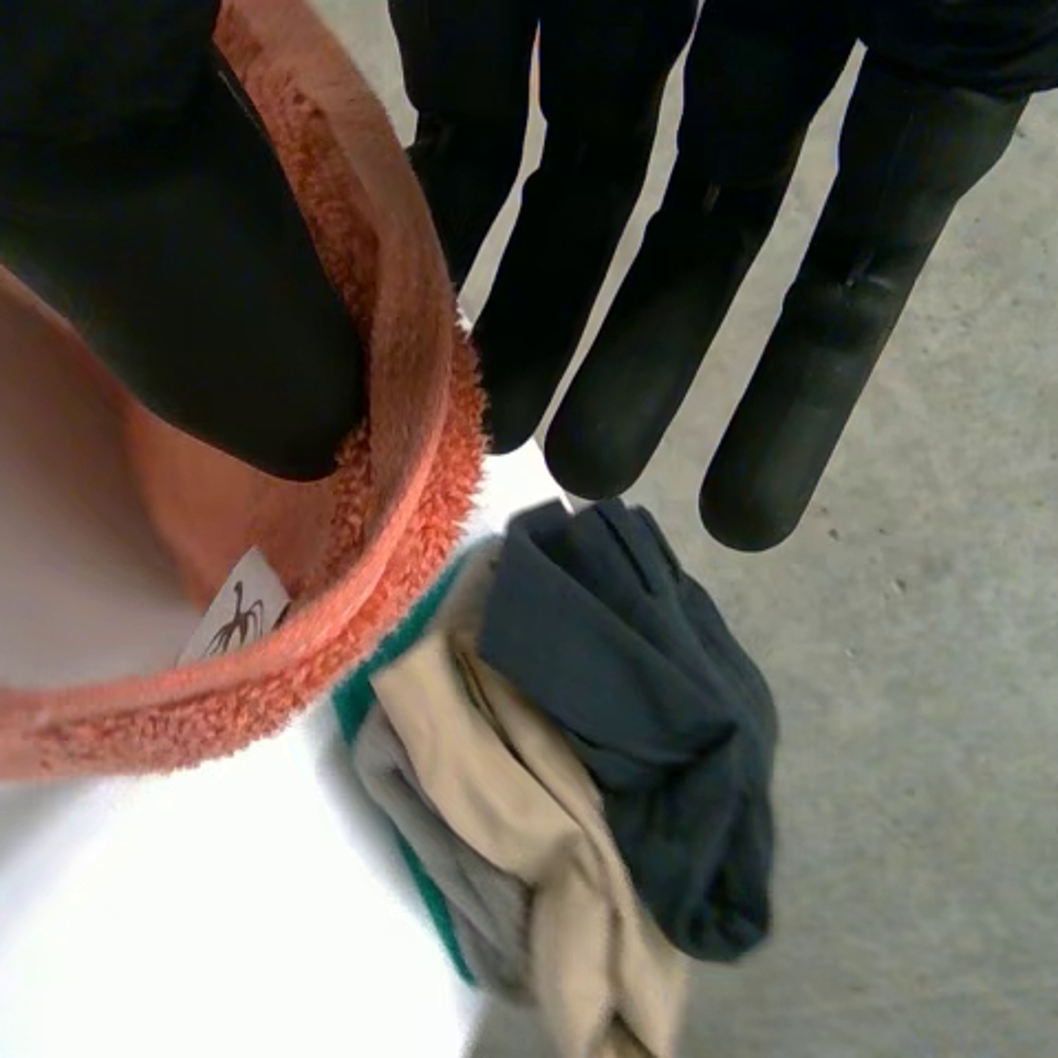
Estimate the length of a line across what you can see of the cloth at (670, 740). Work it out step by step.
Real span: about 20.7 cm
Edges: (522, 516), (766, 884)
Span in the image = sqrt((766 - 522)^2 + (884 - 516)^2) = 442 px
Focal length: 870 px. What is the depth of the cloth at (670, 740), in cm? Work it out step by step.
Distance from the camera = focal length * real span / span in the image = 870 * 20.7 / 442 = 40.7 cm
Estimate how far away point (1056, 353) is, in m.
0.665
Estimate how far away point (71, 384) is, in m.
0.386
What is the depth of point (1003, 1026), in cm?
91.3
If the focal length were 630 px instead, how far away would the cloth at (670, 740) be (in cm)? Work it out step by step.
Distance from the camera = focal length * real span / span in the image = 630 * 20.7 / 442 = 29.5 cm
